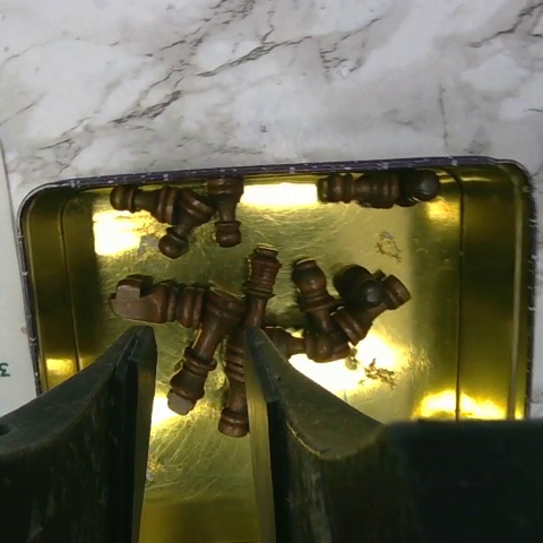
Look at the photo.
Query: Is the gold tray at (447,345) to your left, gripper-wise?
A. Yes
B. No
Result: B
Query: If we only count the gripper's forward direction, how far is the gold tray at (447,345) from the fingertips?
A. 2.1 inches
B. 1.3 inches
Result: B
